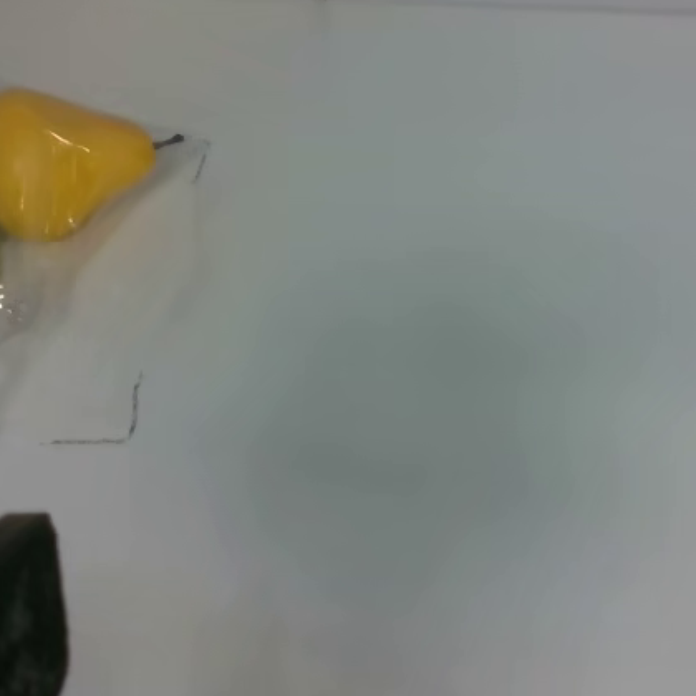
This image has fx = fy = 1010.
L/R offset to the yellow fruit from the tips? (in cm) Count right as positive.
-16.3
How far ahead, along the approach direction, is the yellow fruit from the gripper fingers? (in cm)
40.1
